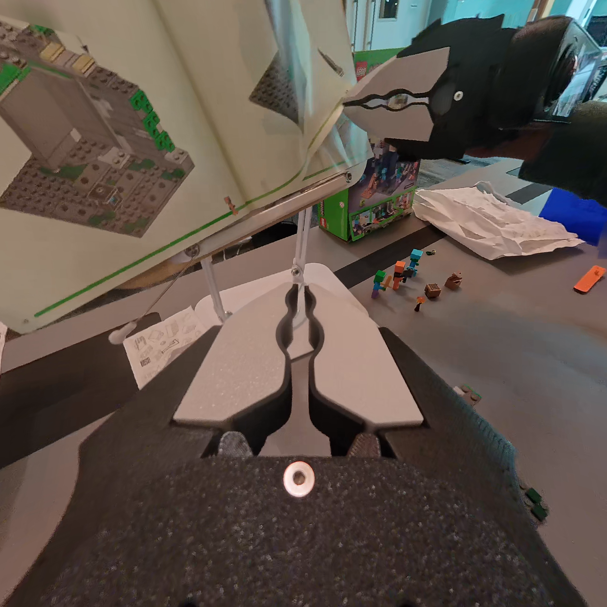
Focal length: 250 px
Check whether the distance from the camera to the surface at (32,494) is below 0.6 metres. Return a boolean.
True
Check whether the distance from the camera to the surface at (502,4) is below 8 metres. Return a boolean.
True
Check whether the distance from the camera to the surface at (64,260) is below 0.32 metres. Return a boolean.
True
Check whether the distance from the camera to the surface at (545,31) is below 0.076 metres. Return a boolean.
False
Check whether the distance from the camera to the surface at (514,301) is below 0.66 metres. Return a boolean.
True
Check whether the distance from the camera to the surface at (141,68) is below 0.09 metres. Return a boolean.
False
